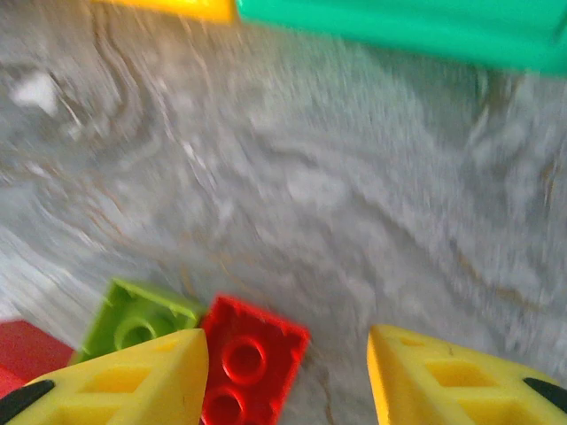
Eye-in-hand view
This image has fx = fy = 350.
[request] Check: the red lego at pixel <247, 364> lies to the left of the end effector? (Y/N)
[reply] Y.
[request] How far ahead of your fingertips is the red lego at pixel <247, 364>, counting only the way the gripper faces? I need it in mm.
[reply] I'd say 9 mm.
[request] I'm the arm. In my wrist camera, how far is the red lego at pixel <247, 364> above or below where I'm pointing? I need it in mm.
[reply] 18 mm down.
